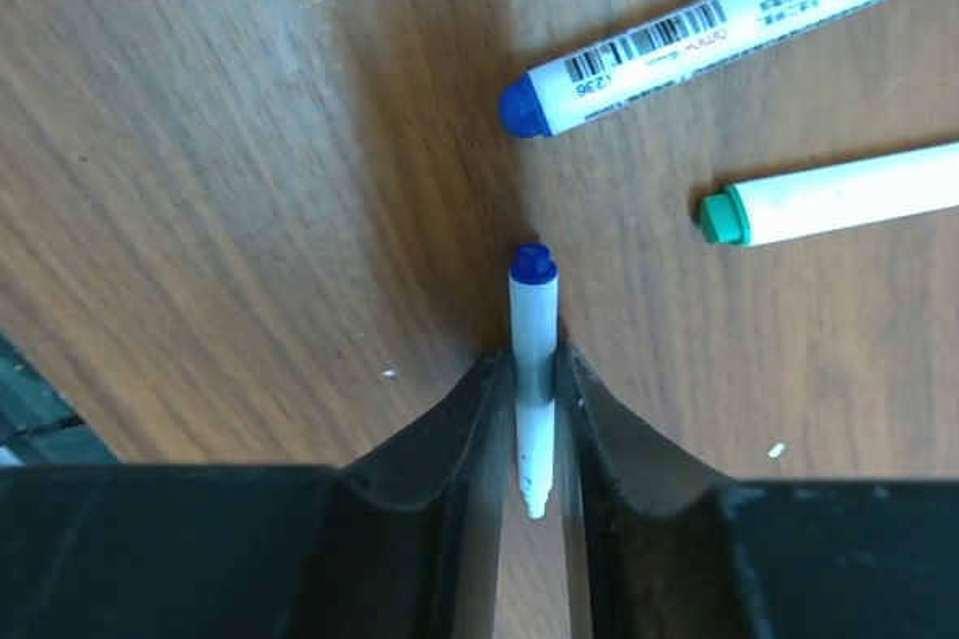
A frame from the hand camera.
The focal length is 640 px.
Q1. If the image is cropped to the columns between its left edge and the small cap at pixel 724,220's center, is the blue cap at pixel 522,114's center inside the crop?
[a] no
[b] yes
A1. [b] yes

Q2. From the camera's view, is the claim 'the blue cap at pixel 522,114 is not left of the small cap at pixel 724,220' mistaken?
[a] yes
[b] no
A2. [a] yes

